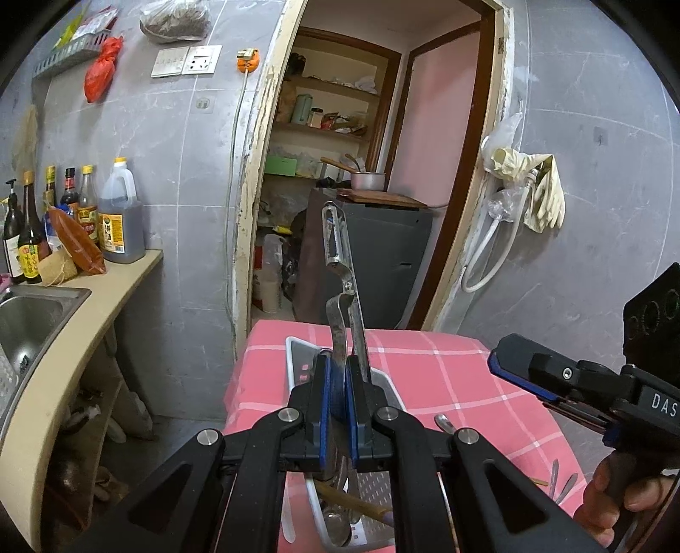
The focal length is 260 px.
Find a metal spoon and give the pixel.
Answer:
[335, 528]

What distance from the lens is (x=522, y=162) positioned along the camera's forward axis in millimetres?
561

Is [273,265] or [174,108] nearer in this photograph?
[174,108]

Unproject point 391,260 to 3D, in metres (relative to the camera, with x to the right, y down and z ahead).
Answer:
(0.265, -0.173, 1.224)

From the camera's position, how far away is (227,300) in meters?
0.709

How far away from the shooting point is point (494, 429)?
0.958 ft

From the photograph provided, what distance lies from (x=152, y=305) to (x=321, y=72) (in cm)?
190.7

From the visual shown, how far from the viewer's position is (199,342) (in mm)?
746

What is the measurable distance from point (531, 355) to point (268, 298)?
5.490 ft

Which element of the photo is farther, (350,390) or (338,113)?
(338,113)

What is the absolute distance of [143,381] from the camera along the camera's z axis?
750 mm

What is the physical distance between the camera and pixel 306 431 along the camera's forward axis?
7.5 cm

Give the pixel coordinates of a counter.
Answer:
(106, 293)

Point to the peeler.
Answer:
(340, 272)

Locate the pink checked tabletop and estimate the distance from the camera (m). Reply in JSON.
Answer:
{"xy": [446, 374], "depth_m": 0.377}

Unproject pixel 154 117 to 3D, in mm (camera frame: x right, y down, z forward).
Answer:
(-436, -430, 402)

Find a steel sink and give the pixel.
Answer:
[30, 314]

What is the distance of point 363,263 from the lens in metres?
1.189

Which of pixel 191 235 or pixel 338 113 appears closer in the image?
pixel 191 235

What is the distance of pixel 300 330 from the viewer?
0.413 metres

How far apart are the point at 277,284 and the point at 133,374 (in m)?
1.075

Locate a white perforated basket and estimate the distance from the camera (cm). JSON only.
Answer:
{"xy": [297, 353], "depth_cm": 14.8}

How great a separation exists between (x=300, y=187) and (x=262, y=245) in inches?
23.05
